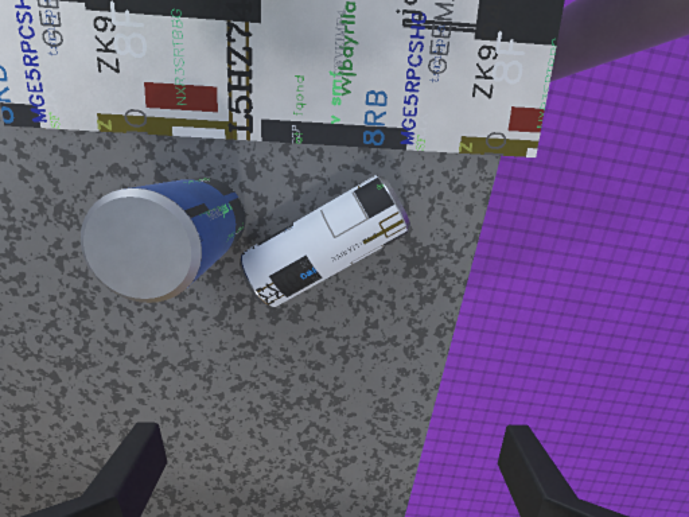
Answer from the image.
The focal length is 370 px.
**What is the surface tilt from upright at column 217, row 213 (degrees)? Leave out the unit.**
0

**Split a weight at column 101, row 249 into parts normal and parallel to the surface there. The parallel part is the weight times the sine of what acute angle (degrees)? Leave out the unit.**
0

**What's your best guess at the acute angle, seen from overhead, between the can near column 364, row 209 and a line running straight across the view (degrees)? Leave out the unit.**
30

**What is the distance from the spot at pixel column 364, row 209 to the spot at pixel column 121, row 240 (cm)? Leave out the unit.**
16

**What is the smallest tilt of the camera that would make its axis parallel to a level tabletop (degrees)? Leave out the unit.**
75

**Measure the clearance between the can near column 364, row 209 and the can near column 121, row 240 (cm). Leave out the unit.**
1

